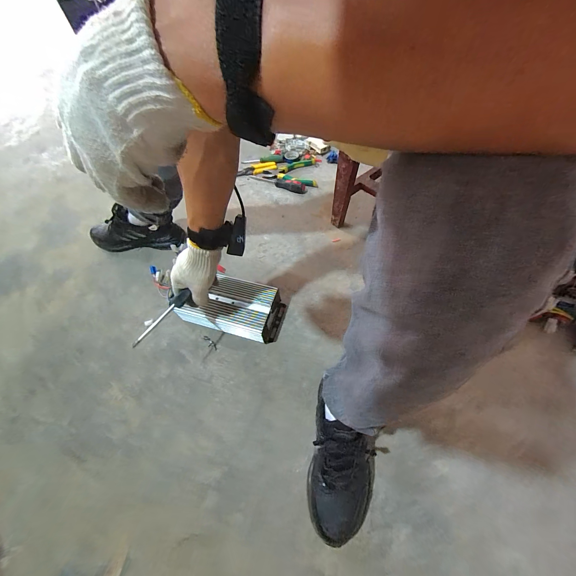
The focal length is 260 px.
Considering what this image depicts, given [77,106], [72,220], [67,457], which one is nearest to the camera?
[77,106]

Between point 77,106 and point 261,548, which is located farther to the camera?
point 261,548

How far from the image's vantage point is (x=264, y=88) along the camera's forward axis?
12.1cm

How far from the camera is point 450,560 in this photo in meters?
0.424

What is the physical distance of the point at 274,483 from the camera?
47.8 cm

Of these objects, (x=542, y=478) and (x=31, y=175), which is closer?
(x=542, y=478)

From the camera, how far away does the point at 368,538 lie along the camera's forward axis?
43.7 cm

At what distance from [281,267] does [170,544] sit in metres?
0.589

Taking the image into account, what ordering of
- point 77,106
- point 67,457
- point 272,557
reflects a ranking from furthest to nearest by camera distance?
point 67,457
point 272,557
point 77,106

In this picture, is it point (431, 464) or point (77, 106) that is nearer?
point (77, 106)

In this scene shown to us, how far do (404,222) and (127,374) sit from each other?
667 mm

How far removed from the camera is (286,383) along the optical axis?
57.3 cm

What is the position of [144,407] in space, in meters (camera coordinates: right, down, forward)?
(-0.305, 0.254, 0.562)

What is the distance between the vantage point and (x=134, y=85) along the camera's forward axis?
0.138 metres

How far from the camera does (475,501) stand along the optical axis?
18.07 inches

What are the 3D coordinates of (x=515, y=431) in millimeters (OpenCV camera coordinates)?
(444, 279, 515)

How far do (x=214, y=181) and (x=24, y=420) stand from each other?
64.7 cm

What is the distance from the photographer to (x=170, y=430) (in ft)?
1.771

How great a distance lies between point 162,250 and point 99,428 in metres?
0.459

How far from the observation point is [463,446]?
50.0 cm

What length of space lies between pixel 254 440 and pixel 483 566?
0.416 metres

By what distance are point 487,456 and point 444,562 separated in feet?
0.613

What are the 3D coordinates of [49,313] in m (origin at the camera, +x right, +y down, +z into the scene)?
(-0.609, 0.064, 0.674)
